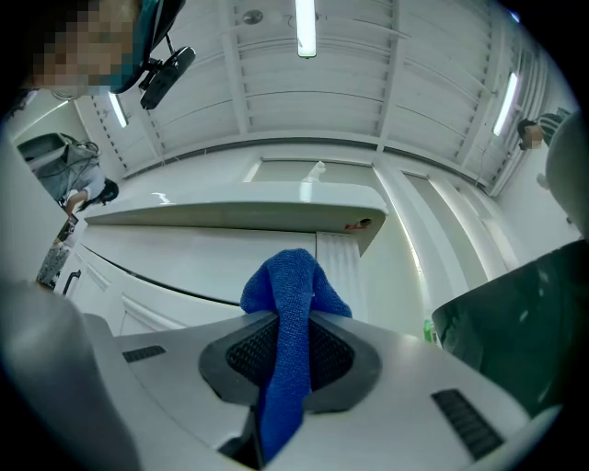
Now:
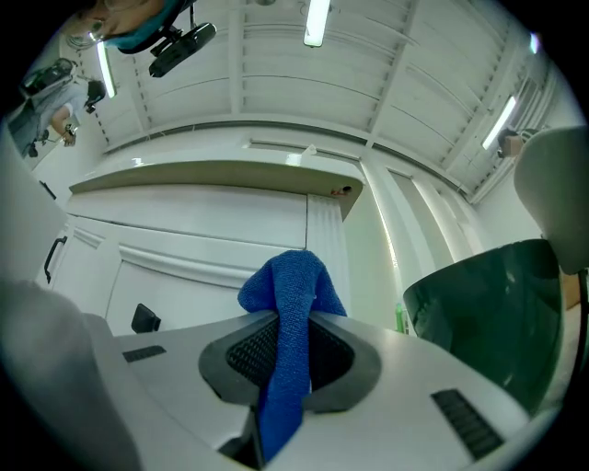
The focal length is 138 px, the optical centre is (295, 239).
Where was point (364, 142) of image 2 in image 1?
[375, 146]
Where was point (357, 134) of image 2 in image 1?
[366, 140]
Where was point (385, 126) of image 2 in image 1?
[393, 127]
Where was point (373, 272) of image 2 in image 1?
[397, 287]
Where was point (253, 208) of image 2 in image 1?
[252, 257]
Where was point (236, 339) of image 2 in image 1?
on the gripper
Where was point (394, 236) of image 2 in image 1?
[417, 245]
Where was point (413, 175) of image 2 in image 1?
[429, 174]
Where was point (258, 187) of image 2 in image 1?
[258, 228]
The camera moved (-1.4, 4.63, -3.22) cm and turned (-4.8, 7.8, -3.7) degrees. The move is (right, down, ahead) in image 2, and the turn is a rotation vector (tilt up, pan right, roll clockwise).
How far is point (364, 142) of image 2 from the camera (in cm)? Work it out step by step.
In image 1: (375, 146)
Lens distortion: too large to triangulate
Depth: about 173.3 cm
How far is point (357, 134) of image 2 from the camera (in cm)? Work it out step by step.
In image 1: (366, 140)
Lens distortion: too large to triangulate
Depth: about 160.2 cm
